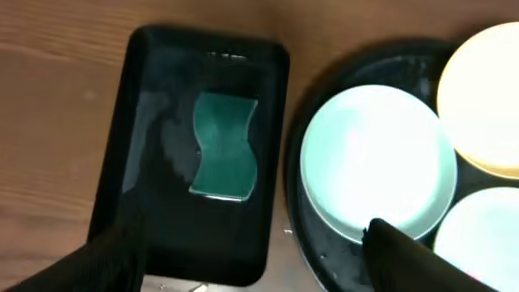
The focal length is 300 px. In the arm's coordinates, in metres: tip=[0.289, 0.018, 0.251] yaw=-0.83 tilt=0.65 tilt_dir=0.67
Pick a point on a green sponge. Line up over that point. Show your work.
Green sponge: at (224, 145)
Spot straight below the gripper: (243, 201)
Gap right in the image ≈ -0.022 m
Gap up in the image ≈ 0.062 m
Image right, in the arm's axes = (cos(yaw), sin(yaw)) = (cos(-0.83), sin(-0.83)) = (0.675, -0.738)
Image up, in the arm's axes = (-sin(yaw), cos(yaw)) = (0.738, 0.675)
Move = gap right · image right + gap up · image up = -0.022 · (0.675, -0.738) + 0.062 · (0.738, 0.675) = (0.031, 0.058) m
Target = tip + move = (0.289, 0.018) + (0.031, 0.058) = (0.320, 0.076) m
Length of the move = √(0.031² + 0.058²) = 0.066 m
Lined up before the move (within 0.02 m)? 0.066 ≥ 0.02, so no
